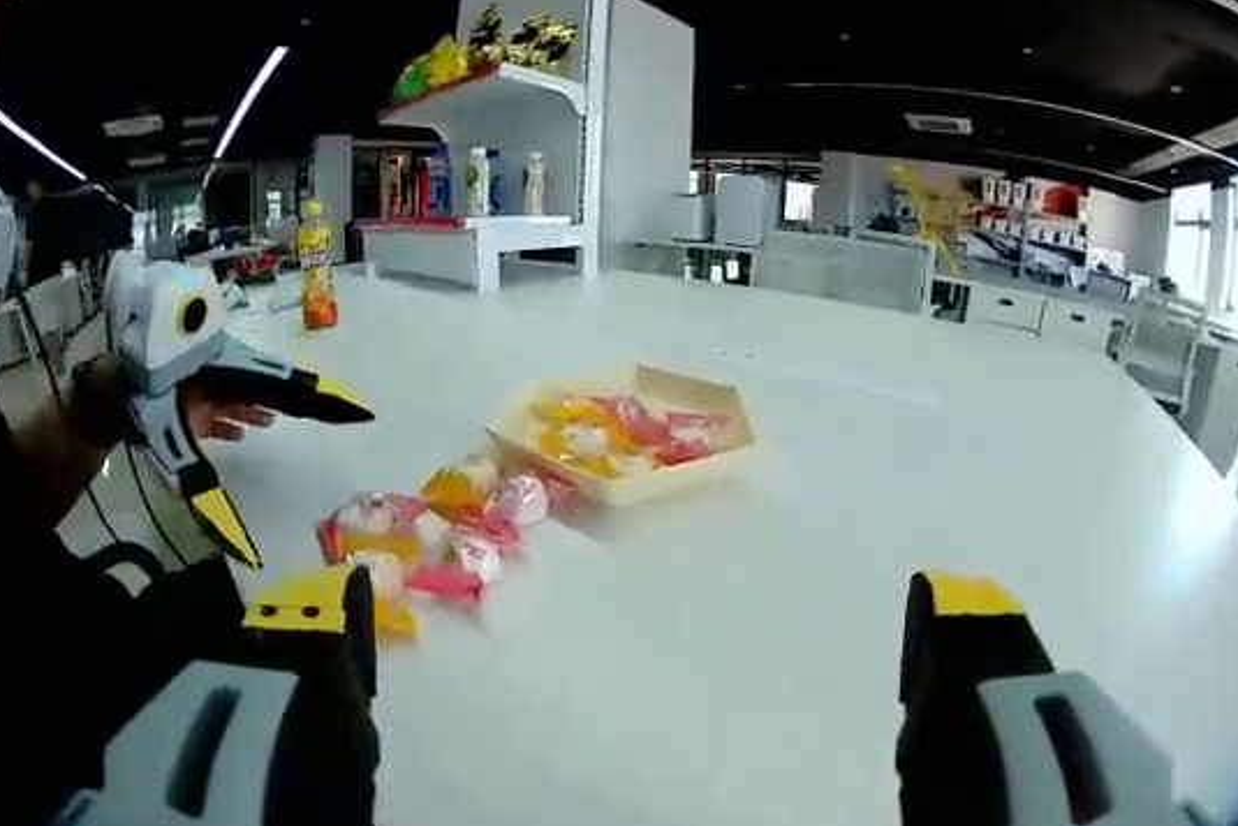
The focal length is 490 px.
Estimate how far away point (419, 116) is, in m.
1.32
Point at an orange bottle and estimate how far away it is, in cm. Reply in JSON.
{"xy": [315, 239], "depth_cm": 67.9}
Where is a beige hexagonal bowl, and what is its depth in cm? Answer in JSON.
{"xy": [665, 389], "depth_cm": 46.9}
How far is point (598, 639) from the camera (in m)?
0.20
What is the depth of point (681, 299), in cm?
104.5
